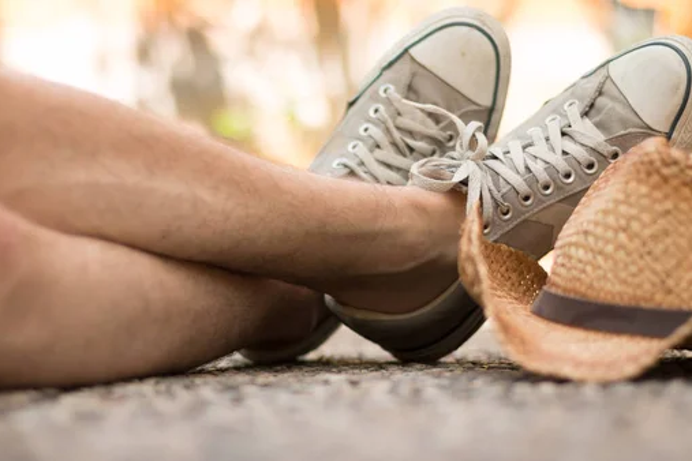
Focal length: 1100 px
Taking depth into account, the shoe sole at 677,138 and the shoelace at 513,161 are 10 centimetres apart.
